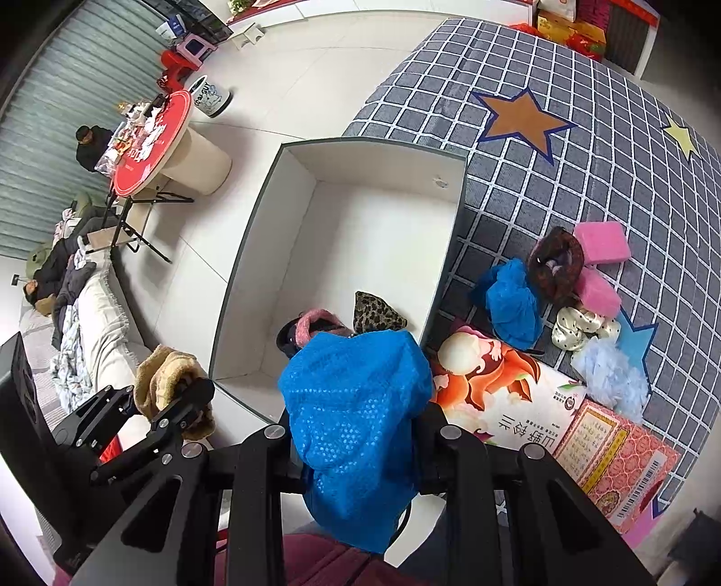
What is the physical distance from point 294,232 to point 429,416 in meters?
0.312

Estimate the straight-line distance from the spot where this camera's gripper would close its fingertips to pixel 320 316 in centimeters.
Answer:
18.8

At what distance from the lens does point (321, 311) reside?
0.313m

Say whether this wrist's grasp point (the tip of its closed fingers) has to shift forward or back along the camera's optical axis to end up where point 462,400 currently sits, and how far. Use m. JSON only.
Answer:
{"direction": "forward", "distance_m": 0.089}

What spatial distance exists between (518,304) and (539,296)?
2.9cm

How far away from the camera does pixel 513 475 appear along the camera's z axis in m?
0.060

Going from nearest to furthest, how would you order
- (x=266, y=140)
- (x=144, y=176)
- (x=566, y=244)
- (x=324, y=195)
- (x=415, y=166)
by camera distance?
(x=566, y=244) → (x=415, y=166) → (x=324, y=195) → (x=144, y=176) → (x=266, y=140)

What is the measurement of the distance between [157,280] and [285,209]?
1567mm

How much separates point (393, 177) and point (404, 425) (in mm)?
282

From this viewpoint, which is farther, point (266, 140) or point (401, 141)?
point (266, 140)

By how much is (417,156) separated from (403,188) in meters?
0.073

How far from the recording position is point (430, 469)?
0.223 feet

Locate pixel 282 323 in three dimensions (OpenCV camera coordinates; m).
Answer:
(-0.105, 0.020, 0.351)

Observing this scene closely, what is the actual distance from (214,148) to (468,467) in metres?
1.596

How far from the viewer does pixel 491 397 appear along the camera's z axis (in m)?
0.210

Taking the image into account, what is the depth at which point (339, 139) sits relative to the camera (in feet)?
0.810

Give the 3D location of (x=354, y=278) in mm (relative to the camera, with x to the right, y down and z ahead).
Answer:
(-10, -34, 326)

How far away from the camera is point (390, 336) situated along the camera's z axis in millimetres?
100

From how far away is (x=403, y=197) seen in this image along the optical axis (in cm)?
31.5

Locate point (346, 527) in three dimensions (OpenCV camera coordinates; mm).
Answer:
(-5, 71, 69)

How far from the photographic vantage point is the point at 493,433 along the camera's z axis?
0.206 metres

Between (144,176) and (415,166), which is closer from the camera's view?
(415,166)

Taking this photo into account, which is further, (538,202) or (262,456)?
(538,202)

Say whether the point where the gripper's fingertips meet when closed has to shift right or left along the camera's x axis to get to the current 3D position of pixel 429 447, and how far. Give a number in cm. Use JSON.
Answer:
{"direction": "right", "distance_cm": 1.9}

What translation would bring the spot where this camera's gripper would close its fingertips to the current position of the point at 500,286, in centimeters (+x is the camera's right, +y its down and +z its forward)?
(11.6, -5.4, 8.8)

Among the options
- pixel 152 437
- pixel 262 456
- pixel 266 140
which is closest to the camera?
pixel 262 456

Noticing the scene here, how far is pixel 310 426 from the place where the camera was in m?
0.073
